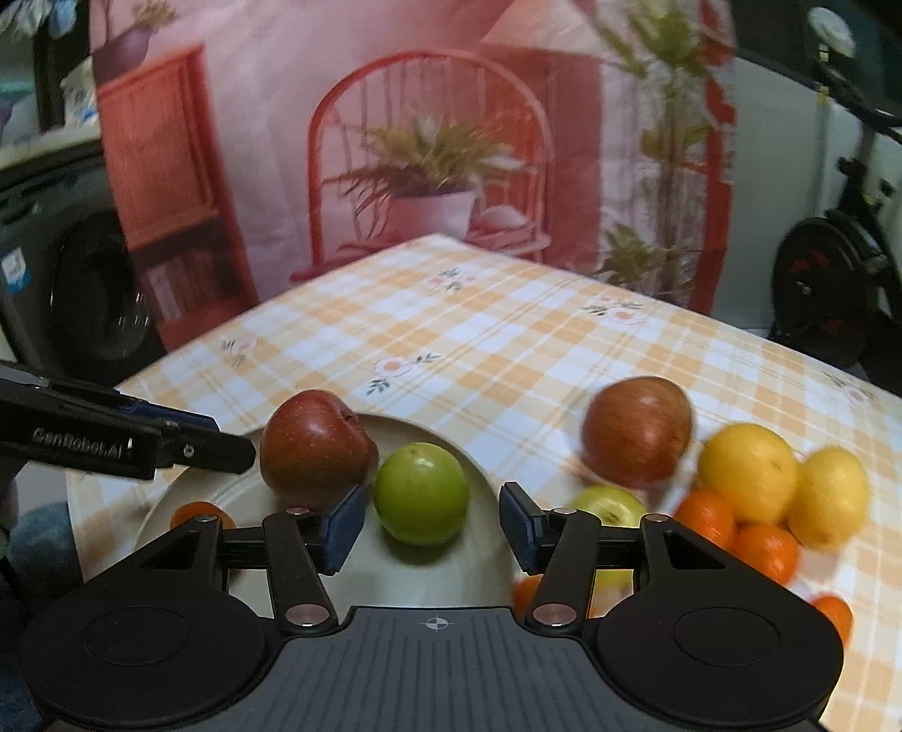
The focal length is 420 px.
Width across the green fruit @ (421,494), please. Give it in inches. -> Best guess: 1.7 inches.
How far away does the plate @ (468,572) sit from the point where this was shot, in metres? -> The camera is 0.182 metres from the plate @ (468,572).
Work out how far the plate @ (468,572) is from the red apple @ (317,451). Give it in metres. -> Around 0.090 metres, point to point.
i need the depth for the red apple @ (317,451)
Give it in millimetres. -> I'd say 189 millimetres.
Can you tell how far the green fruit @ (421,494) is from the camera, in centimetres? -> 18.1 centimetres from the camera.
